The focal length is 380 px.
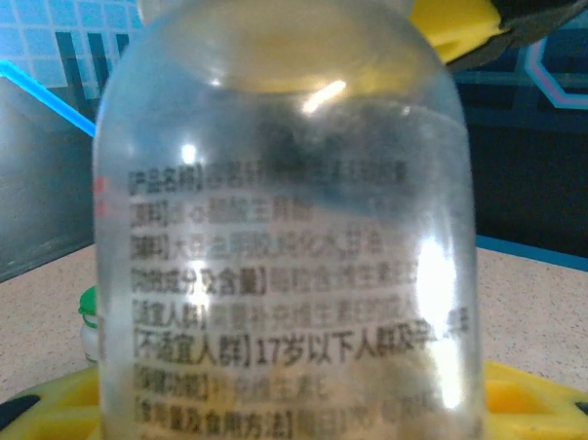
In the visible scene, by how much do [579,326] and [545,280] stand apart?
0.089 metres

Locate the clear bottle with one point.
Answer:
(278, 232)

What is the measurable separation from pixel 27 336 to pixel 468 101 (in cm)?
63.4

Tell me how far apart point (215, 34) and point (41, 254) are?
58.6 cm

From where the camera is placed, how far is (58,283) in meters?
0.485

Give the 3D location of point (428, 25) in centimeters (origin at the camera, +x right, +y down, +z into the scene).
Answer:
(2.9, -4.2, 8.0)

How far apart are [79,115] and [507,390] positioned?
1.980 ft

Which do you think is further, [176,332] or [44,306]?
[44,306]

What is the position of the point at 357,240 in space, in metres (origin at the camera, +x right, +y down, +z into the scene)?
(0.008, 0.003, 0.048)

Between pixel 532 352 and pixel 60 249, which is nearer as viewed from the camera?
pixel 532 352

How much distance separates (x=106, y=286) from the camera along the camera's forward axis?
5.4cm

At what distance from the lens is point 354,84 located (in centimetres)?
5.1

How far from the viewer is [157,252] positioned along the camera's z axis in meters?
0.050

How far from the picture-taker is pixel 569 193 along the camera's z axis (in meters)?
0.525

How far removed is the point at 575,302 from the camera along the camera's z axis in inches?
17.00

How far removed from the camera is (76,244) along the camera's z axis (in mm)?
564

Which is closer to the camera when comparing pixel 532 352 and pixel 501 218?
pixel 532 352

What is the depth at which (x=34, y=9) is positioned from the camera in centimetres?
46.1
